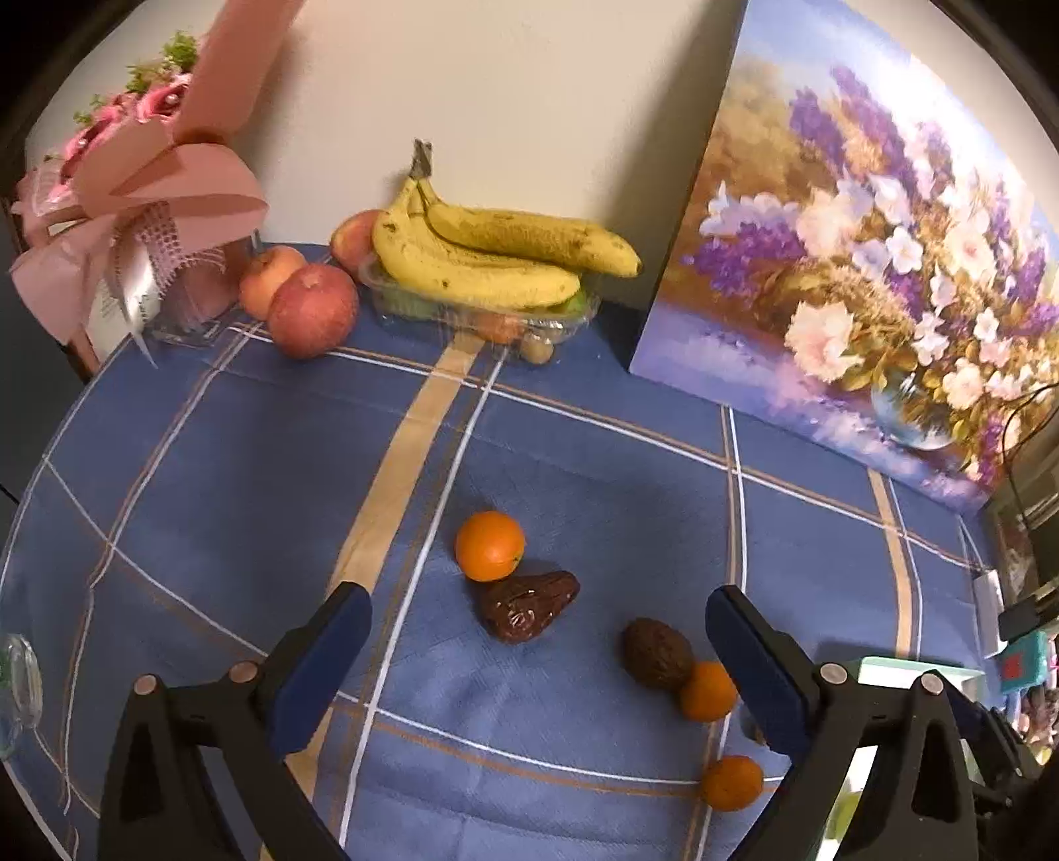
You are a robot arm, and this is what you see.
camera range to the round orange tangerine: 19.9 cm
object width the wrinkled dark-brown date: 3.2 cm
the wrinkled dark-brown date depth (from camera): 19.3 cm
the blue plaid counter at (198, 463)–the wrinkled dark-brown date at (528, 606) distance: 25.1 cm
